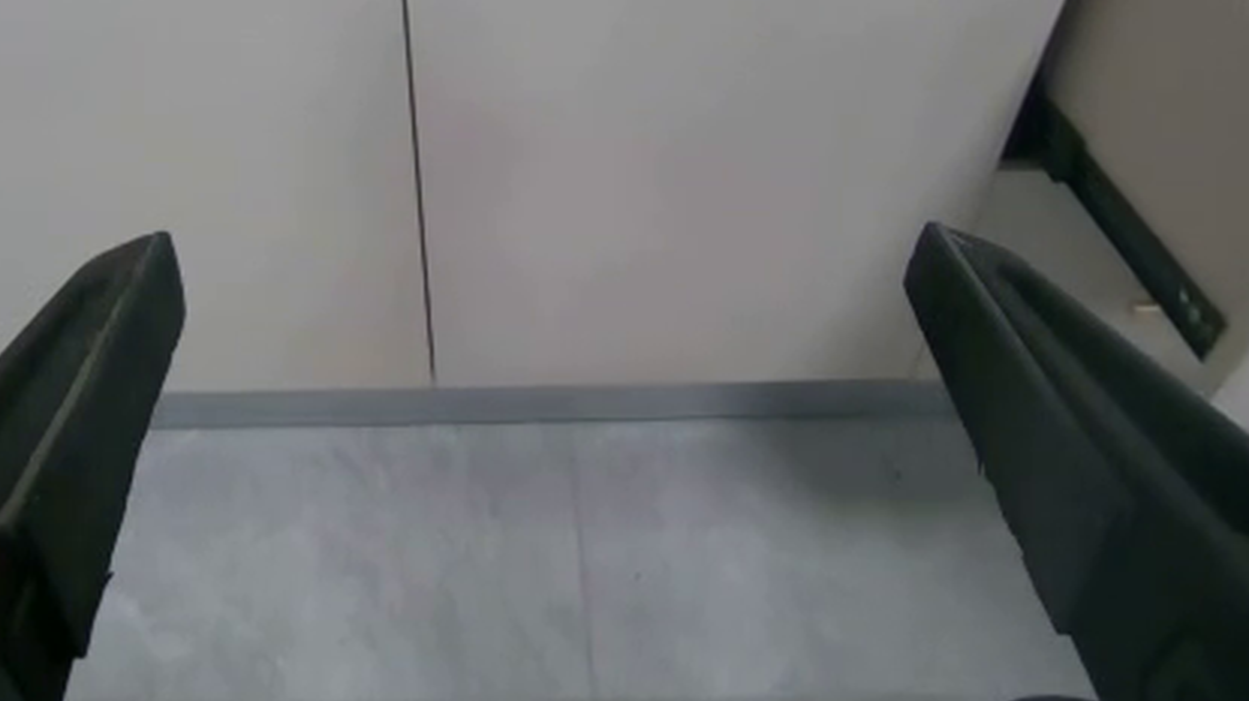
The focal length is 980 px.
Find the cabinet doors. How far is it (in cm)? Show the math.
Position in the image: (419, 25)
Opposite edges: (413, 69), (1030, 69)
Size in pixels = 1030 - 413 = 617 px
Physical size ~ 41.2 cm
Depth = focal length * physical size / size in pixels = 980 * 41.2 / 617 = 65.4 cm
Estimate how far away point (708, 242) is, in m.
0.752
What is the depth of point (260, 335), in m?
0.808
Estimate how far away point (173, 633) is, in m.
0.827
